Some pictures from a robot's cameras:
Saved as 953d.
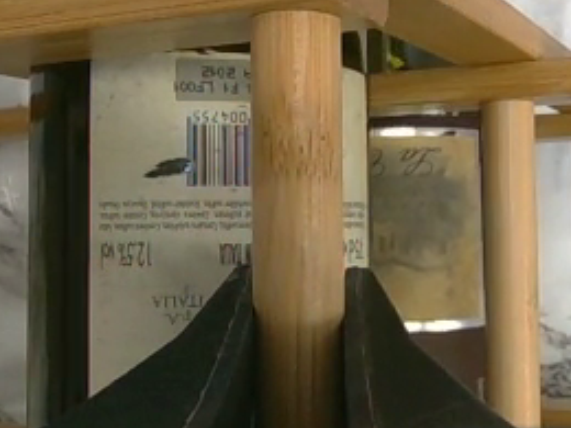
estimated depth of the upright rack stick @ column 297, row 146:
0.123 m
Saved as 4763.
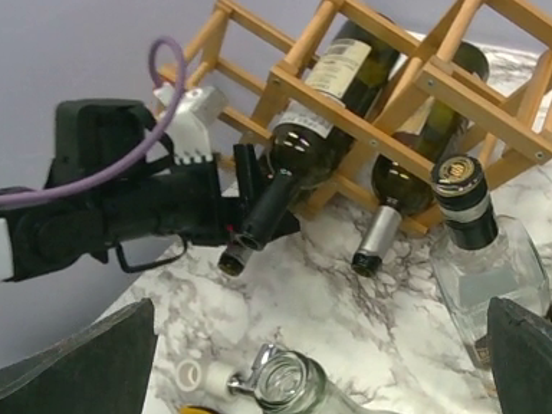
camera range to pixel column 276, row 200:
0.531 m
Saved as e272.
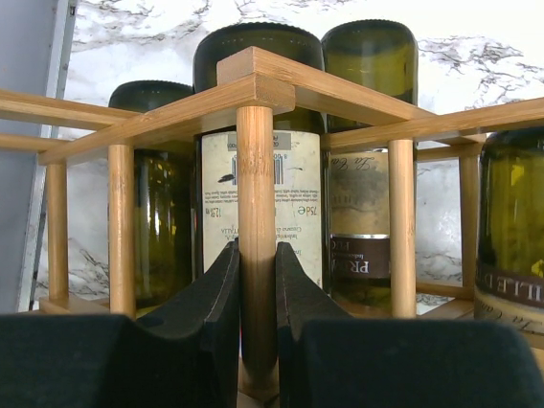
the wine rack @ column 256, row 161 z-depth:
0.132 m
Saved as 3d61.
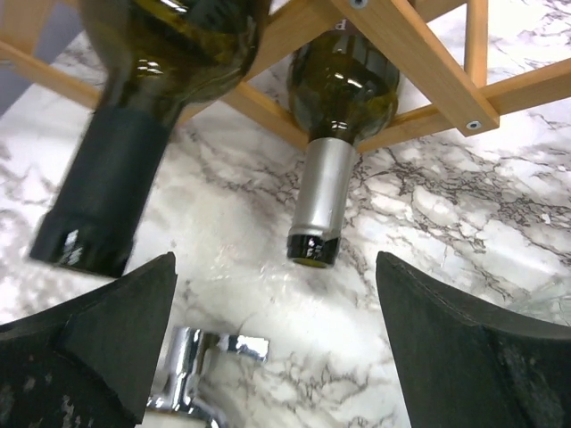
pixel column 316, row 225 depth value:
0.181 m
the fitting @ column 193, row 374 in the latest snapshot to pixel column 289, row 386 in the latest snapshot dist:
0.065 m
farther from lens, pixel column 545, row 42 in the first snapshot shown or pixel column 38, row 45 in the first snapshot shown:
Pixel column 545, row 42 in the first snapshot shown
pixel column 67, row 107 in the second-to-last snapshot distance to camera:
0.203 m
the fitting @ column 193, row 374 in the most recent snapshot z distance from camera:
0.224 m
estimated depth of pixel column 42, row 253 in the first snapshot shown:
0.184 m
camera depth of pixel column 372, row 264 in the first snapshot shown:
0.248 m
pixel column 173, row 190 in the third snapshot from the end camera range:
0.526 m
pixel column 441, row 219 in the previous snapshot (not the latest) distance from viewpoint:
0.359 m
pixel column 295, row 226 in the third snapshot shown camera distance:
0.177 m
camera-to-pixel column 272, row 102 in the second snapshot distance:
0.572 m
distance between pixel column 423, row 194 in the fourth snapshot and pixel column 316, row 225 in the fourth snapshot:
0.136 m
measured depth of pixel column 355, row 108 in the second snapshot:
0.571 m
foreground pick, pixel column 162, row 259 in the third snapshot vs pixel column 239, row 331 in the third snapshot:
Pixel column 239, row 331 in the third snapshot
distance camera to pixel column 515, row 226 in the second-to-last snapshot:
0.190 m
